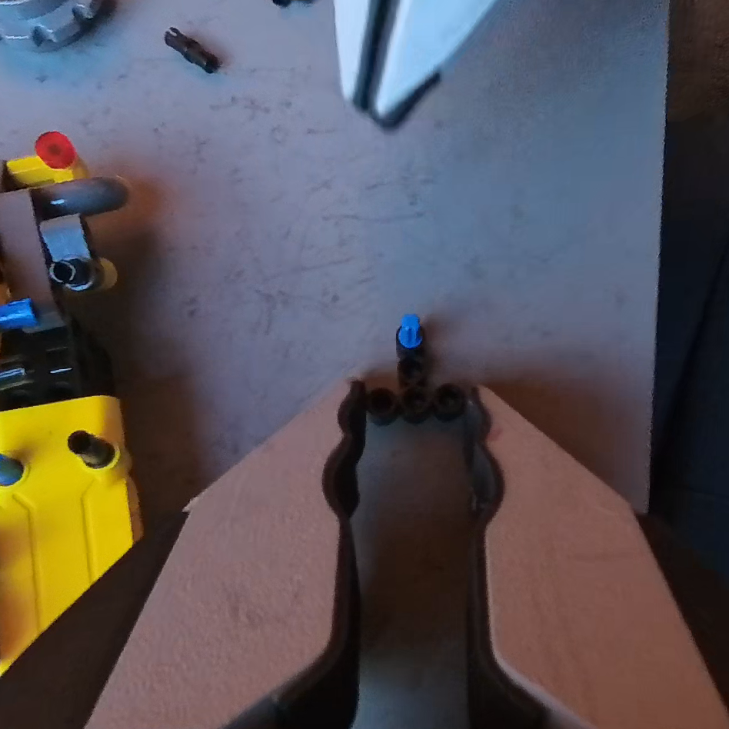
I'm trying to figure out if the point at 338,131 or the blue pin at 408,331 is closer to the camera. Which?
the blue pin at 408,331
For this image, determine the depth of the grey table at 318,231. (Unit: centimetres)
17 cm
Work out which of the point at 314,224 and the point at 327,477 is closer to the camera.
the point at 327,477
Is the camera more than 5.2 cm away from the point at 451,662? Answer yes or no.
yes
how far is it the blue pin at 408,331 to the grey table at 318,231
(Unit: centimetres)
4 cm
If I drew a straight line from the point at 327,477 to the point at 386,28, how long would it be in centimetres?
9 cm
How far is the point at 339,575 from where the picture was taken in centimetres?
8 cm
